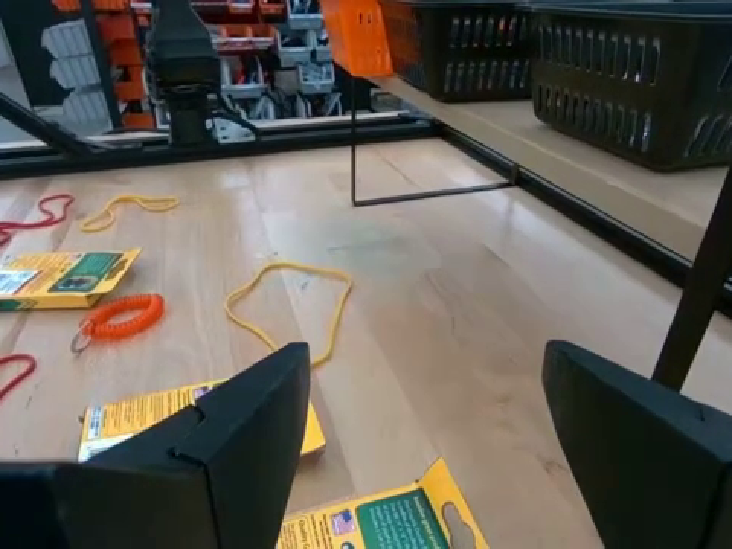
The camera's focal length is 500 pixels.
Say how much deeper pixel (93, 403) sits than pixel (580, 115). Roughly is fine. Reply in plain English.
=> That's about 8 centimetres.
In this picture, how far from the camera is pixel (226, 331)? Roughly is fine. Reply in plain English.
=> 36 centimetres.
Give me the direct distance from pixel (226, 331) to pixel (93, 403). Roughly is fine. Reply in plain English.
=> ~9 centimetres
Is it pixel (266, 217) or pixel (75, 317) that's closer to the camera? Reply in plain English.
=> Looks like pixel (75, 317).
How much distance separates the camera from pixel (214, 107)? Roughly is fine. Reply in plain English.
=> It's roughly 69 centimetres from the lens.
